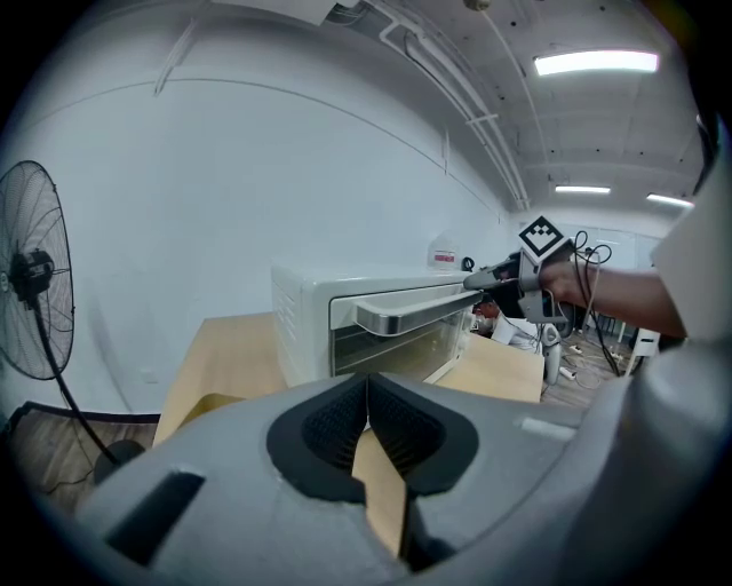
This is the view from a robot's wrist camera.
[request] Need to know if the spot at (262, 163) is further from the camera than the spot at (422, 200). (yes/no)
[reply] No
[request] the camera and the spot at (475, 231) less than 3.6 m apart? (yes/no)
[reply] Yes
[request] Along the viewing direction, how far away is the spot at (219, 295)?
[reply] 0.753 m
